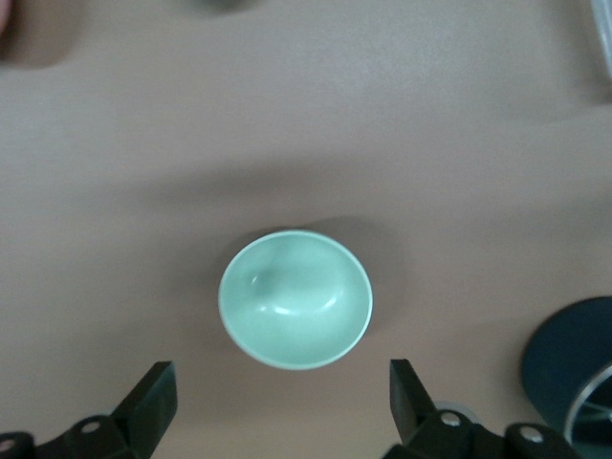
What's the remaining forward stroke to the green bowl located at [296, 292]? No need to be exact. The remaining forward travel before the fingers are even with the green bowl located at [296, 292] is 21 centimeters.
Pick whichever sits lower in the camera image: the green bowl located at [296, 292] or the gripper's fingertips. The gripper's fingertips are lower in the camera image.
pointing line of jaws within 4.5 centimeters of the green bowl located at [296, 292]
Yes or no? Yes
